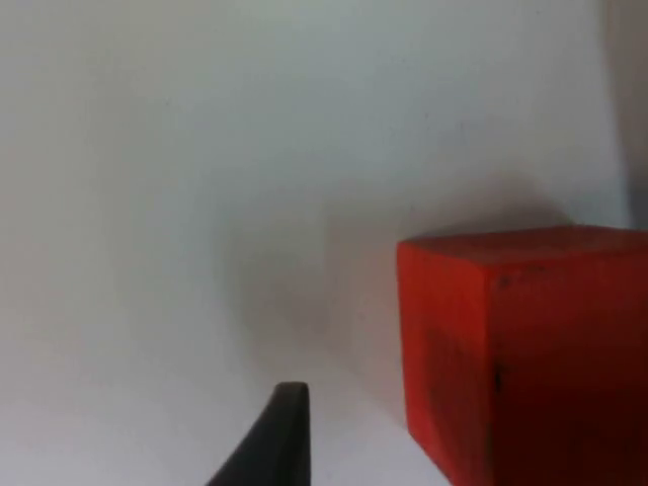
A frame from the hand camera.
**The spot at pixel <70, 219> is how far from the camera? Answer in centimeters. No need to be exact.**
Along the camera's viewing axis, the spot at pixel <70, 219> is 14 cm out.

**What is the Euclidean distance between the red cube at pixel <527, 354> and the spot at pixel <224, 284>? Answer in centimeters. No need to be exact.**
The distance separating the red cube at pixel <527, 354> and the spot at pixel <224, 284> is roughly 7 cm.

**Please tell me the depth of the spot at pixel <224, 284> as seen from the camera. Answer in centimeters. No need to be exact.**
The camera sees the spot at pixel <224, 284> at a depth of 15 cm.

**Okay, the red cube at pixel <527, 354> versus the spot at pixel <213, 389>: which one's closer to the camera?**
Of the red cube at pixel <527, 354> and the spot at pixel <213, 389>, the lower depth value goes to the red cube at pixel <527, 354>.

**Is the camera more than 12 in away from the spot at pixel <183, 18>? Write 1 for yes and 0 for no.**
0

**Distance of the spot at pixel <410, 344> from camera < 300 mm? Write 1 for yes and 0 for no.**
1

